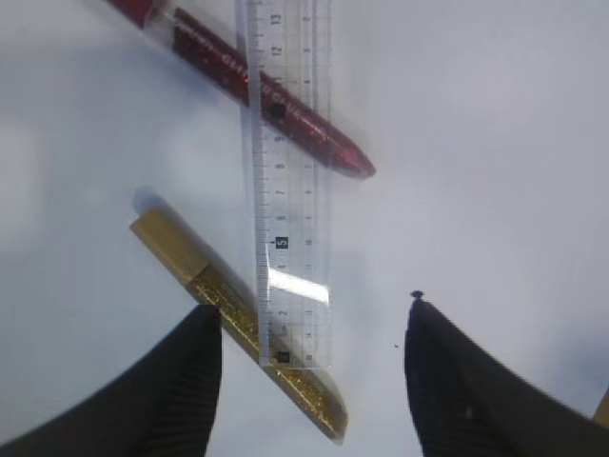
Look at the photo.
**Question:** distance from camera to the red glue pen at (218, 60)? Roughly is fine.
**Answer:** 17 centimeters or so.

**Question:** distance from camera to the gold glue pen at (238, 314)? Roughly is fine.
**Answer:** 19 centimeters or so.

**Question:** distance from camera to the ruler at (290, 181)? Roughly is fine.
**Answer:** 19 centimeters or so.

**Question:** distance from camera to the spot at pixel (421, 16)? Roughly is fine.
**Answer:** 17 centimeters or so.

